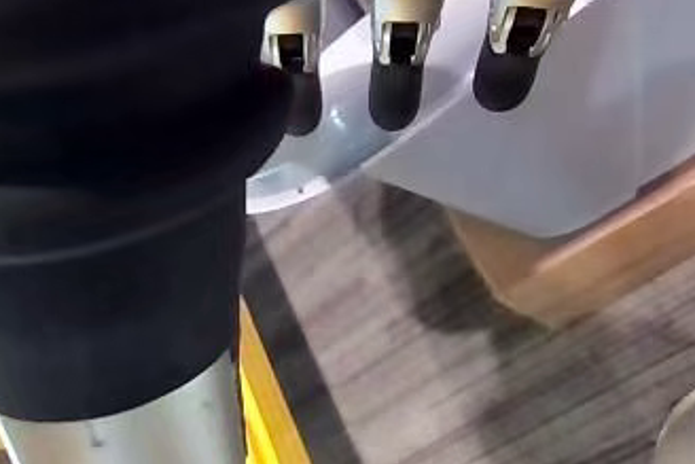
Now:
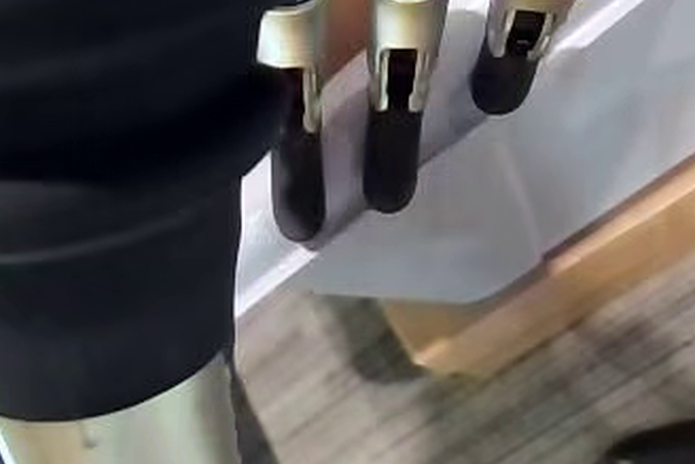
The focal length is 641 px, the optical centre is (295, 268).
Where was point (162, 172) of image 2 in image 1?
on the gripper
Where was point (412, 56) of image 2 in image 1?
on the gripper
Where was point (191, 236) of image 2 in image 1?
on the gripper
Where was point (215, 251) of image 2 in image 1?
on the gripper
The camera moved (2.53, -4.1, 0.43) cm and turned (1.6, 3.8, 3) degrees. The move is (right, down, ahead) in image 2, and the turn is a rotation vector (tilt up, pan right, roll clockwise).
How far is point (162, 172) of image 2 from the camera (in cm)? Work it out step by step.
Same point in image 1: it moves with the camera, so can't triangulate
Estimated depth ≈ 5.5 cm
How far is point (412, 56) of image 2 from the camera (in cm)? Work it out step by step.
Same point in image 1: it moves with the camera, so can't triangulate
Estimated depth ≈ 12.4 cm
